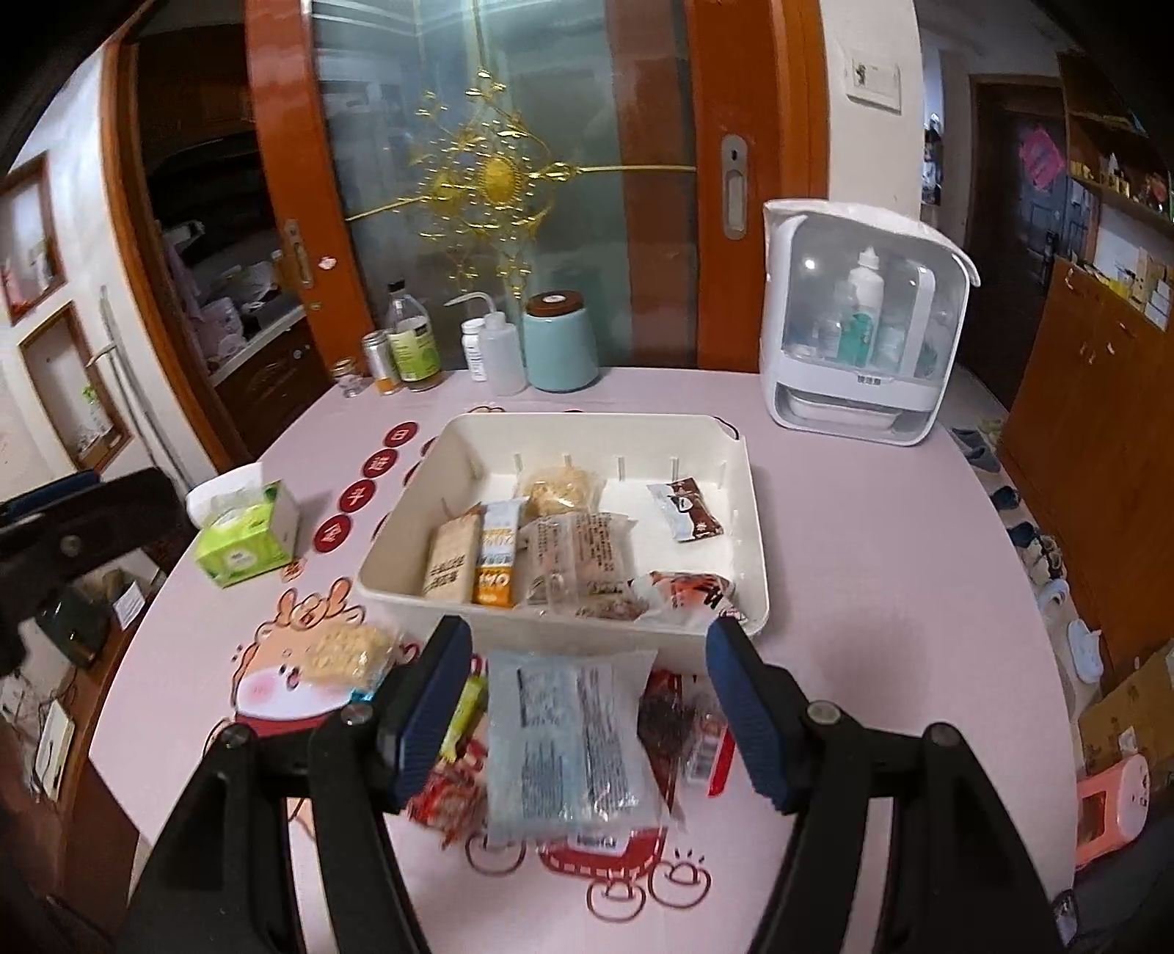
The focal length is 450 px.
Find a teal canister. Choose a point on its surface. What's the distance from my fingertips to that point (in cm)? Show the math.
Where the fingertips would meet: pixel (592, 629), depth ≈ 12.9 cm
Teal canister: pixel (562, 342), depth ≈ 60.7 cm
Forward = object depth − fingertip depth = 60.7 − 12.9 = 47.8 cm
Right of the fingertips ≈ -3.8 cm
Down from the fingertips ≈ -26.8 cm
Straight-line distance = √(forward² + right² + down²) = √(47.8² + (-3.8)² + (-26.8)²) = 54.9 cm
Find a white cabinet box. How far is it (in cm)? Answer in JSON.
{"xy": [859, 331], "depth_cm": 44.6}
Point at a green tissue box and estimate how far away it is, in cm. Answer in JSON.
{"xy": [243, 540], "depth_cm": 40.6}
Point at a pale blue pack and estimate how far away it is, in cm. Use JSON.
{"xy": [566, 742], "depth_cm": 26.9}
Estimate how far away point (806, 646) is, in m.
0.339
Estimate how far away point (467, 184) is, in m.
0.555
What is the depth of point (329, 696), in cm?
33.6
